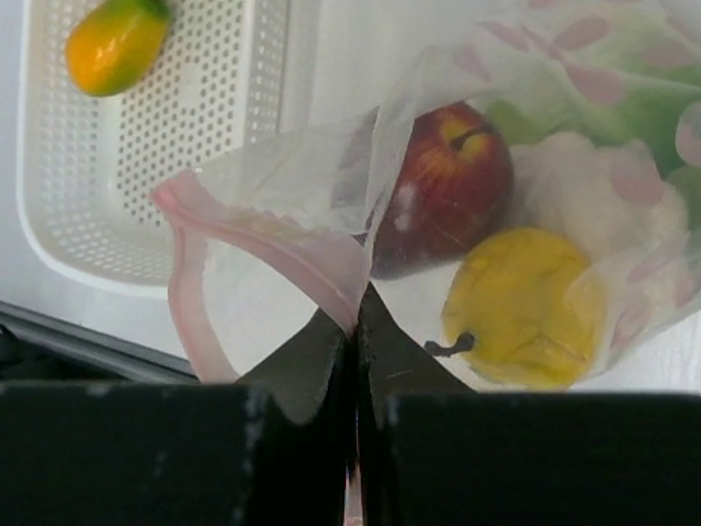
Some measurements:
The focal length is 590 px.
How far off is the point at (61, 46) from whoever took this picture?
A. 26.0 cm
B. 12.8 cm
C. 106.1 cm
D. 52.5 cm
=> D
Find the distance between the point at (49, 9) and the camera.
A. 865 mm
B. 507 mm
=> B
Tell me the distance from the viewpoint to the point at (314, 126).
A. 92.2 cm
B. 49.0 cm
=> B
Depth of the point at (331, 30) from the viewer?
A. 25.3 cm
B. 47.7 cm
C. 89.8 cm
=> B
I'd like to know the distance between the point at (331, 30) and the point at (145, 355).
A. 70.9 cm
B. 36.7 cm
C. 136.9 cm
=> B
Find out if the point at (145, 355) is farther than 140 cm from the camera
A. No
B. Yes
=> A
